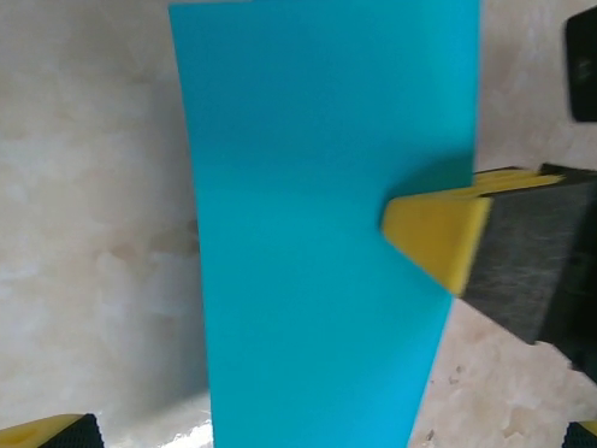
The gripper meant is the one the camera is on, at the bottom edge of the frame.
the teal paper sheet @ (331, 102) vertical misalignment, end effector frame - Up 2 in.
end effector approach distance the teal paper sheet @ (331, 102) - 4 in.
